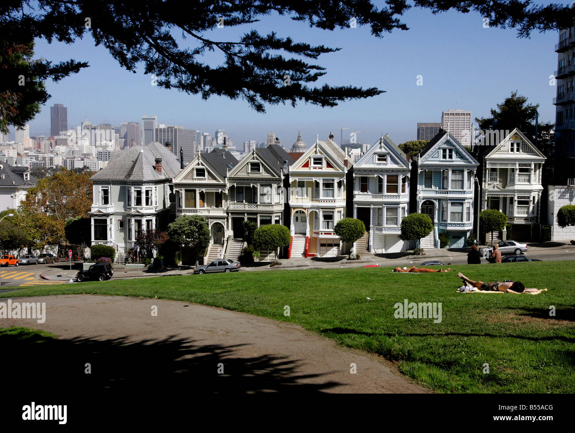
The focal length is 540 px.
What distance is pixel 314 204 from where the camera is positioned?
53906mm

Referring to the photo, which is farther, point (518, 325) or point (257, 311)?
point (257, 311)

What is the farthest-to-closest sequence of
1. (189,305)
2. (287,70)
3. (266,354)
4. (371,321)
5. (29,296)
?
(29,296)
(189,305)
(371,321)
(266,354)
(287,70)

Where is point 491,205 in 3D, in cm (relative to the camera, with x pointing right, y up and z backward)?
(2069, 112, -5488)

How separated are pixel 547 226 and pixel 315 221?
22.6 meters

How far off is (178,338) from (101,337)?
2.64m

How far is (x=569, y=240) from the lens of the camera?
5200 cm

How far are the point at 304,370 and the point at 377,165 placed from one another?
42.1m

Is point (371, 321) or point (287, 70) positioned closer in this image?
point (287, 70)

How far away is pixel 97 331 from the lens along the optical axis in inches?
727

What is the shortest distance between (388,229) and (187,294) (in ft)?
101

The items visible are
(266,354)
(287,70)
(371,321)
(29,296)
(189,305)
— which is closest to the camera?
(287,70)

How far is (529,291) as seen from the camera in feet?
68.3

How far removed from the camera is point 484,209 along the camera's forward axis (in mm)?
53781

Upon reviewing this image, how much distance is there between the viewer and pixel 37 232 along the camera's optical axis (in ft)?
226

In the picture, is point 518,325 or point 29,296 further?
point 29,296

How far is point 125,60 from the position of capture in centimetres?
1259

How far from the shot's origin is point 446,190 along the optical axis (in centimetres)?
5294

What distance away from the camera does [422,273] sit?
29.0 metres

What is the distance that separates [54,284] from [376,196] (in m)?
30.4

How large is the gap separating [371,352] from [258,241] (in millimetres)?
35179

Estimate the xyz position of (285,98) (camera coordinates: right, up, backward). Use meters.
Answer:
(-0.03, 2.49, -11.44)

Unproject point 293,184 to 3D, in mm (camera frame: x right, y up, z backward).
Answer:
(646, 3209, -54562)
